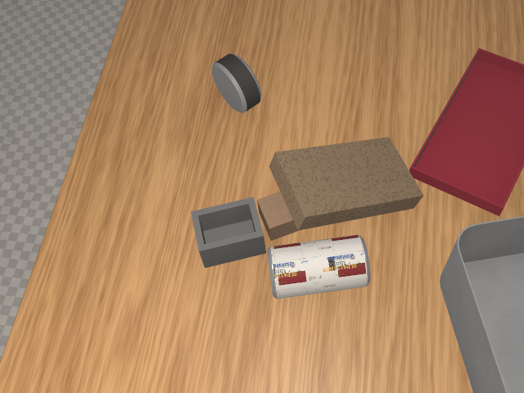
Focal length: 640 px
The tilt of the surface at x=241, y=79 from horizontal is 36°.
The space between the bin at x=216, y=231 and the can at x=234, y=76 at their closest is 160 mm.
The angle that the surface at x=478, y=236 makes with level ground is 90°.
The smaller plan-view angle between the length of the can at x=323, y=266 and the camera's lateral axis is 7°.
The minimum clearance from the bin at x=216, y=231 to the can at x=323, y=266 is 12 mm.
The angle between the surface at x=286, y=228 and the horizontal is 90°.
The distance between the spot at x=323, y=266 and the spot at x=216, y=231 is 170 mm.
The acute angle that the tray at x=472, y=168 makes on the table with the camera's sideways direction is 59°.
